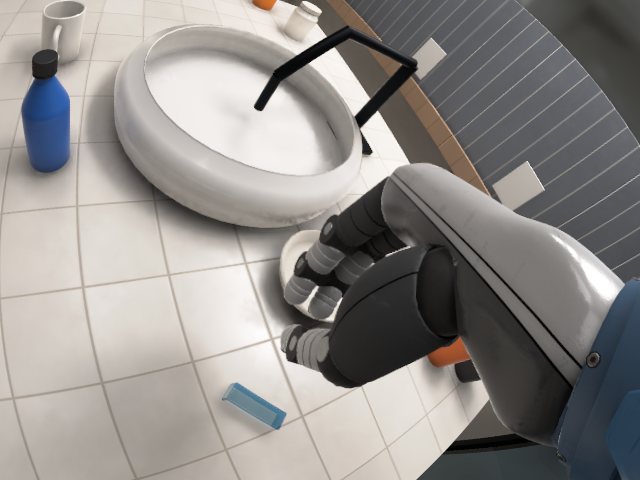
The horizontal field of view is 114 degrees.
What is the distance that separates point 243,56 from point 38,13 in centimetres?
47.9

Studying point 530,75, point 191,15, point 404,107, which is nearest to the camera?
point 191,15

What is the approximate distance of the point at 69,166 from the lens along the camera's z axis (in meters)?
0.307

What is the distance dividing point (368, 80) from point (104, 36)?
1.139 metres

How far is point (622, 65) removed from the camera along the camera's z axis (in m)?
0.532

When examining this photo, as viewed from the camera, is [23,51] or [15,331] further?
[23,51]

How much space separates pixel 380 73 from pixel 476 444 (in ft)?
4.805

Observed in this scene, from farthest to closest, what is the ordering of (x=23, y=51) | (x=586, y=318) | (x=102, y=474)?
1. (x=23, y=51)
2. (x=102, y=474)
3. (x=586, y=318)

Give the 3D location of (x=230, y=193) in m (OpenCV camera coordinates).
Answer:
(-0.100, -0.052, 0.347)

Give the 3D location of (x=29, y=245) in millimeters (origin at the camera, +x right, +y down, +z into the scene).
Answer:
(-312, 6, 244)

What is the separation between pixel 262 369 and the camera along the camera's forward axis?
13.37 inches

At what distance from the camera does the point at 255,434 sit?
0.296 metres

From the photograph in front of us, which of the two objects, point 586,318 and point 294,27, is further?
point 294,27

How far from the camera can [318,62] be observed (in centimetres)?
79.9

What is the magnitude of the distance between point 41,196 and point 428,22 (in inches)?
48.38

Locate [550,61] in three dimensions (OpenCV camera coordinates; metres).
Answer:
(0.667, -0.516, 0.656)

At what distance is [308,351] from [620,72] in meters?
1.105

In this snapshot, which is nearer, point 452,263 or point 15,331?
point 452,263

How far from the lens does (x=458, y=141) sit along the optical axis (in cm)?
94.3

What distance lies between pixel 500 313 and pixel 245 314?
1.068 ft

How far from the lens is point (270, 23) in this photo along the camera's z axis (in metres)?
0.783

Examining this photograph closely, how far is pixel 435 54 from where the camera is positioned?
943mm

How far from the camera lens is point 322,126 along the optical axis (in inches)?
24.33
